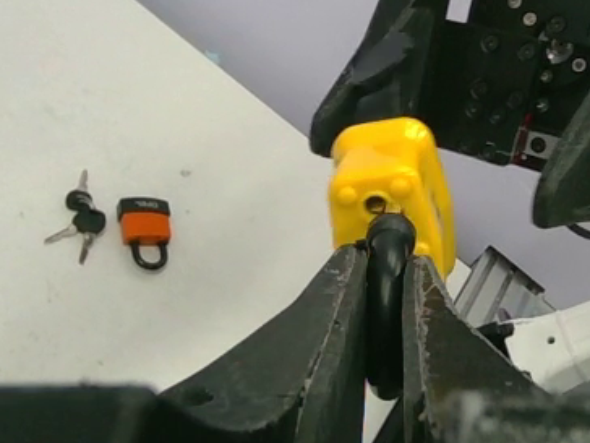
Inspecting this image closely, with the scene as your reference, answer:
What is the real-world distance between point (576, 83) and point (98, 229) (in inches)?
20.20

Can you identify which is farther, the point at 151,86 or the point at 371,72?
the point at 151,86

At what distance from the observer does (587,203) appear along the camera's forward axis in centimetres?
19.0

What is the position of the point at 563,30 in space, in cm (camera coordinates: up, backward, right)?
(6.8, -23.7, 9.6)

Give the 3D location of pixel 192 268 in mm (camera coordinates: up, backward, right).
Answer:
(-44, -695, -94)

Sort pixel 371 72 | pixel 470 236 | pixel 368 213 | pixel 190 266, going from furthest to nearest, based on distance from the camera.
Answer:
pixel 470 236, pixel 190 266, pixel 371 72, pixel 368 213

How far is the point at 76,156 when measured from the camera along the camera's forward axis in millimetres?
725

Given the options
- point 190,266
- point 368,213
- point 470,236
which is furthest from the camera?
point 470,236

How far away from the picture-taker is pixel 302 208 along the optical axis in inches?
31.80

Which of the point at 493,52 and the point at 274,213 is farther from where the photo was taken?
the point at 274,213

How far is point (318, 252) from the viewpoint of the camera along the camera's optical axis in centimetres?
77.5

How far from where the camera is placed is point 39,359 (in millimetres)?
583

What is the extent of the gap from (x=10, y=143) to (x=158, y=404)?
716 millimetres

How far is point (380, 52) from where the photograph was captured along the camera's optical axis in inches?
8.78

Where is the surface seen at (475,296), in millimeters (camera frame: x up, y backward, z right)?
(-90, -826, 218)

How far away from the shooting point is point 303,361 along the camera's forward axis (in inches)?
3.49

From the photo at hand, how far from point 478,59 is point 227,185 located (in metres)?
0.545

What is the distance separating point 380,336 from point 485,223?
0.787 m

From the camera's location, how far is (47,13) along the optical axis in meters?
0.839

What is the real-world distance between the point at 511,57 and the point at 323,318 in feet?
0.590

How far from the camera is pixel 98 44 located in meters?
0.844

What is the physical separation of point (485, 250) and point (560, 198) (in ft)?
2.445

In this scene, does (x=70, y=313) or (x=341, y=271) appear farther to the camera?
(x=70, y=313)
